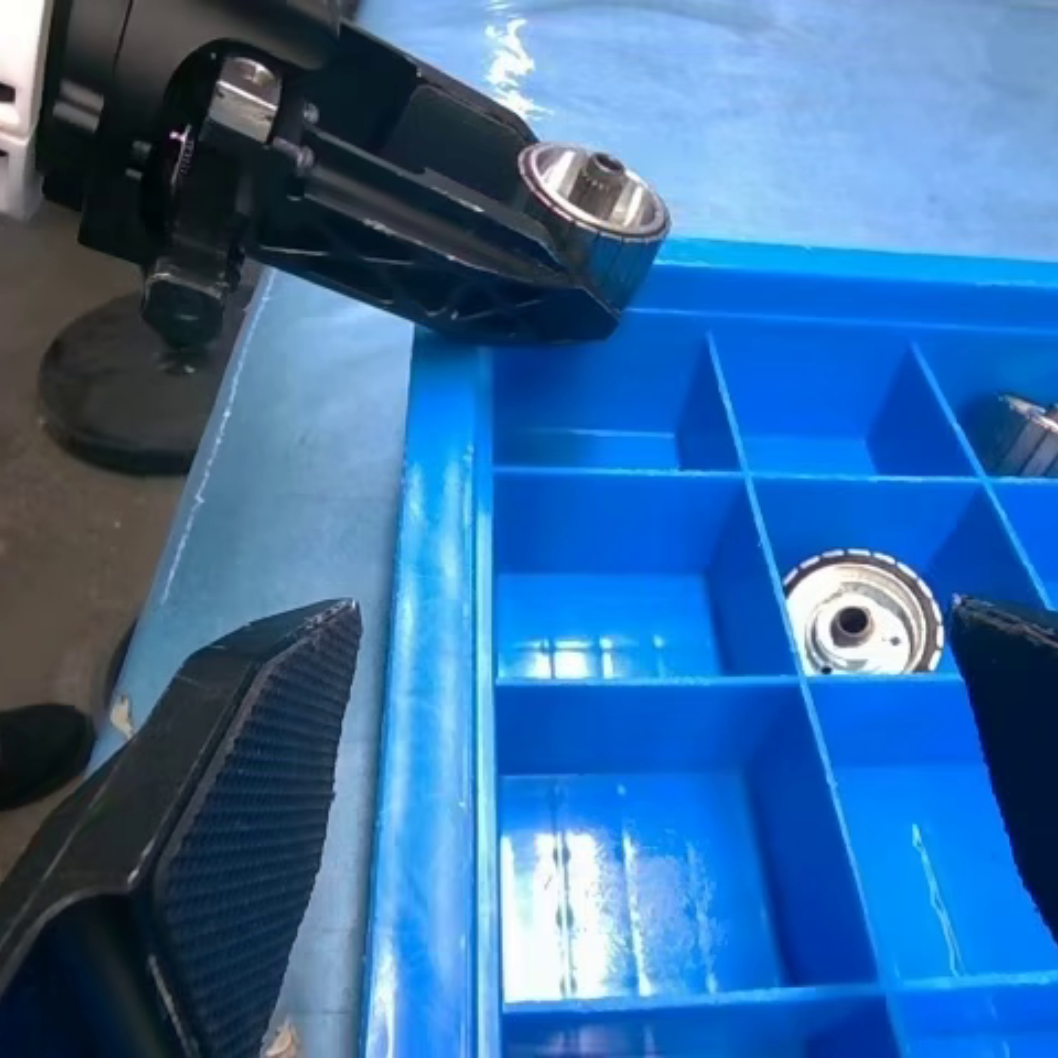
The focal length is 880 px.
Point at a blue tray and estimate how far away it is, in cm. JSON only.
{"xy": [660, 843], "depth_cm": 18.7}
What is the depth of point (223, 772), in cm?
6.7
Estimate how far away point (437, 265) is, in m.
0.155
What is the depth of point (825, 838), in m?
0.159
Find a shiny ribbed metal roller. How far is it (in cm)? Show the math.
Pixel: (600, 210)
Edge pixels: (541, 144), (649, 268)
Size in pixels = √((649 - 541)² + (268 - 144)²) = 164 px
Actual size ≈ 3.3 cm
Depth = focal length · actual size / size in pixels = 880 · 3.3 / 164 = 17.7 cm
